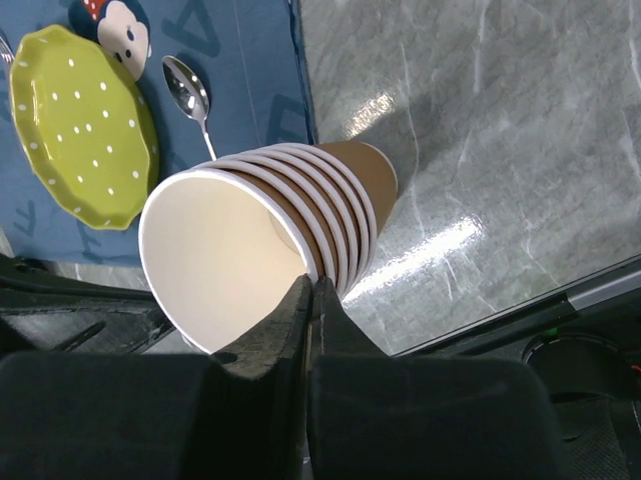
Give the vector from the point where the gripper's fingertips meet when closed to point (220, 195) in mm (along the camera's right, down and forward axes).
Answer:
(-46, -39, 40)

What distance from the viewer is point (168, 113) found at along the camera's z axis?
34.9cm

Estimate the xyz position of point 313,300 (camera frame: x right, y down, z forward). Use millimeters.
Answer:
(-4, 19, 119)

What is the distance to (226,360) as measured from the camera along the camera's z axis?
7.3 centimetres

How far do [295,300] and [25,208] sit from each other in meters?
0.55

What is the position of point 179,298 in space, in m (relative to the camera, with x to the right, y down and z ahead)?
(-0.070, 0.029, 0.185)

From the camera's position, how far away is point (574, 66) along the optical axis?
21.7cm

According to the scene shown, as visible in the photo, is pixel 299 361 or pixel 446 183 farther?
pixel 446 183

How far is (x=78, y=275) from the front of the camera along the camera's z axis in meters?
0.53

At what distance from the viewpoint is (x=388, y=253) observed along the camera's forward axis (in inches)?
12.24

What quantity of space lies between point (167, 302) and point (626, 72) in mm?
264

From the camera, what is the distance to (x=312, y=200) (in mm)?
152

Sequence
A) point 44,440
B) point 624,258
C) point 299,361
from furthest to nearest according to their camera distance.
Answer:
point 624,258 → point 299,361 → point 44,440

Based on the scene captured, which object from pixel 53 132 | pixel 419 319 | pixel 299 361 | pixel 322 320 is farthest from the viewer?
pixel 53 132

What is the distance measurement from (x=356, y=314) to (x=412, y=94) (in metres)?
0.19

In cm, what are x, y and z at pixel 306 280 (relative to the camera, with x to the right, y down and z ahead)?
(-0.7, 1.5, 13.7)

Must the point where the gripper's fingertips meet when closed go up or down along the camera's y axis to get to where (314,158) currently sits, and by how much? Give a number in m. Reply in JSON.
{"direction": "up", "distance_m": 0.054}

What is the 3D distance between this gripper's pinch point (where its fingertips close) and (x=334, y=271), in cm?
1.0

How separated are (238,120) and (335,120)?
84 mm

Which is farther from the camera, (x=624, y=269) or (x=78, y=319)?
(x=624, y=269)

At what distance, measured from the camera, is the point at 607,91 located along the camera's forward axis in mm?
215

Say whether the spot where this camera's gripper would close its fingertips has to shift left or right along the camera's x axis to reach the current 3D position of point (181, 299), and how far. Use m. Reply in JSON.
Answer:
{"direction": "left", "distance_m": 0.064}

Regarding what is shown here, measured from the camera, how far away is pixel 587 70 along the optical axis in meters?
0.21

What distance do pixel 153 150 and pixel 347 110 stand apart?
18.8 centimetres

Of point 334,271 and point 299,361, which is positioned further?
point 334,271

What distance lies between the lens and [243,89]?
0.31 meters

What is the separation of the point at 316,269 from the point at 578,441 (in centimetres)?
13.7
